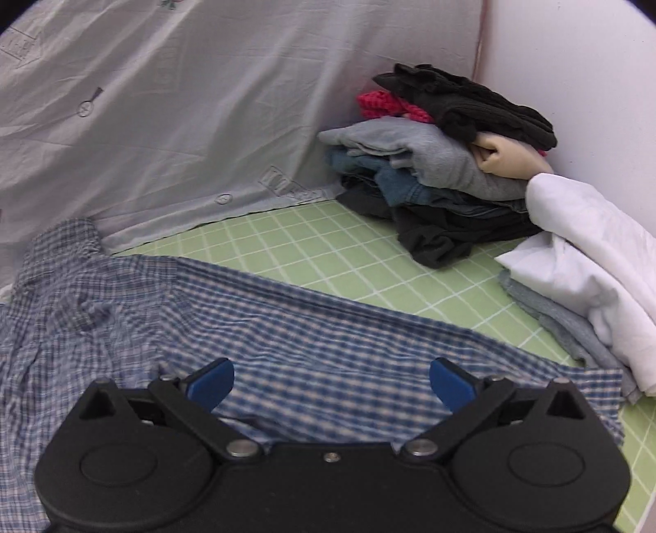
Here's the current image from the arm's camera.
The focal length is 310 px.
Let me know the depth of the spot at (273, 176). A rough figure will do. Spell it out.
forty-nine centimetres
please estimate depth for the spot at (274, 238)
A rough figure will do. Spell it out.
forty-two centimetres
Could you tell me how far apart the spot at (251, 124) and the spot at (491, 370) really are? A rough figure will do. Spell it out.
forty-five centimetres
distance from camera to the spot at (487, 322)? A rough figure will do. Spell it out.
twenty-nine centimetres
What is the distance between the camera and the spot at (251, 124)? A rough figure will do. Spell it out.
forty-two centimetres
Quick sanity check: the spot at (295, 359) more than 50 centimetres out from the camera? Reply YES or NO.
NO
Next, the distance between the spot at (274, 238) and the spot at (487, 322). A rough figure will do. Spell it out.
twenty-nine centimetres
